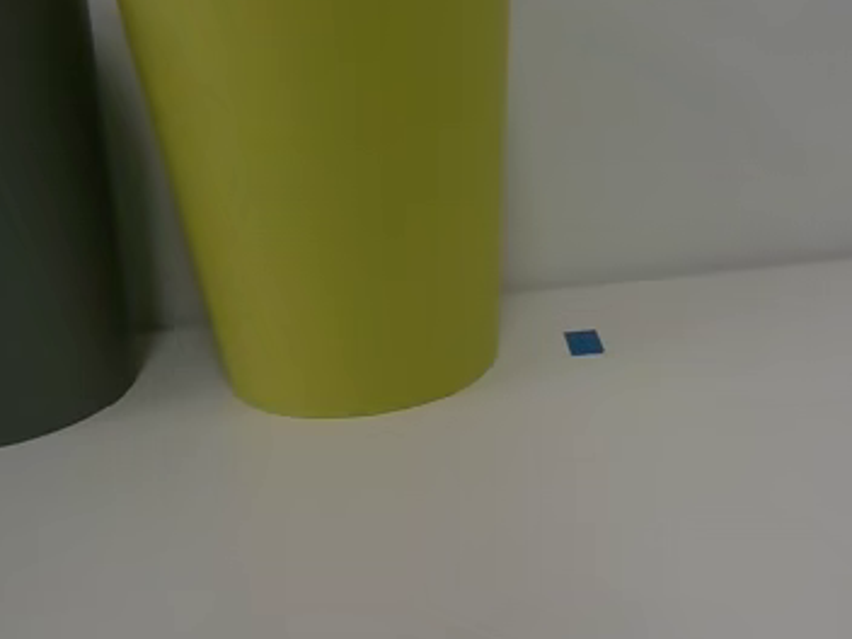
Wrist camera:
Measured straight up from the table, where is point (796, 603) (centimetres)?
0.0 centimetres
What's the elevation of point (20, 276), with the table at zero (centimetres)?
8.8 centimetres
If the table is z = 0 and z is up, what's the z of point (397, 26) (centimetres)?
18.4 centimetres
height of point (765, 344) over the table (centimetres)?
0.0 centimetres
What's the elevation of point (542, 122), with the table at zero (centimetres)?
10.9 centimetres
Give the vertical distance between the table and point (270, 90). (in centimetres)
16.5 centimetres
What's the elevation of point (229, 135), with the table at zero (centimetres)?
14.7 centimetres
